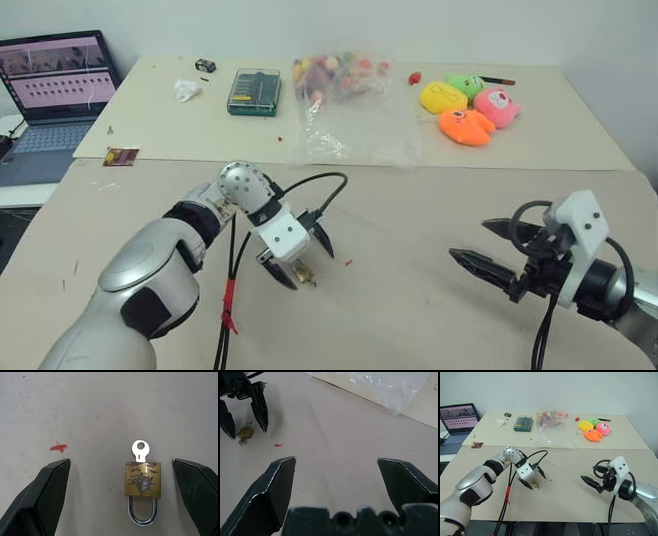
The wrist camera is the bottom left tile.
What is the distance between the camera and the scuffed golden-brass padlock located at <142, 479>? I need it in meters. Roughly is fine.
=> 0.09 meters
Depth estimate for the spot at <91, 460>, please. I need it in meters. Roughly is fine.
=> 0.11 meters
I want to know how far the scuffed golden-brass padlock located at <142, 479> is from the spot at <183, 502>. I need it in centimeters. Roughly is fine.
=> 3 centimeters
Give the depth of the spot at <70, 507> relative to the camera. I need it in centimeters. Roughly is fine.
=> 11 centimeters
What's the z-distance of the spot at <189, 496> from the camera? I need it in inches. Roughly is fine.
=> 3 inches
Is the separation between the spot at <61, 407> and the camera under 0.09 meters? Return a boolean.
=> false
